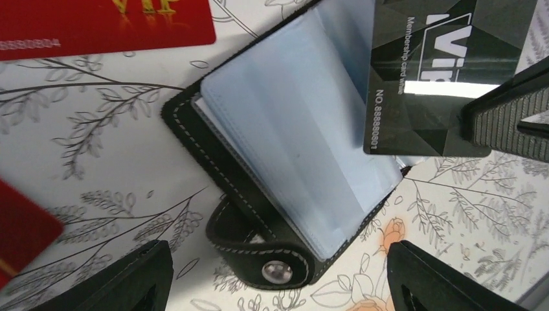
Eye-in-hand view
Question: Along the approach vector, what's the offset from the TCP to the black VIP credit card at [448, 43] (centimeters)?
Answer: About 4.3 cm.

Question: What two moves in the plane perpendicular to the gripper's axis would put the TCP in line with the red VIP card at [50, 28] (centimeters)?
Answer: Go 7.5 cm left and 7.0 cm up.

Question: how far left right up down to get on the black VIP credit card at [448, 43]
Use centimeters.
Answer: Shift it 6.4 cm right and 6.5 cm up.

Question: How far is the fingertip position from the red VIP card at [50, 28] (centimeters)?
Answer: Approximately 10.6 cm.

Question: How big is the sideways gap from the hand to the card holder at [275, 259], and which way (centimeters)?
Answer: Maybe 0.2 cm left.

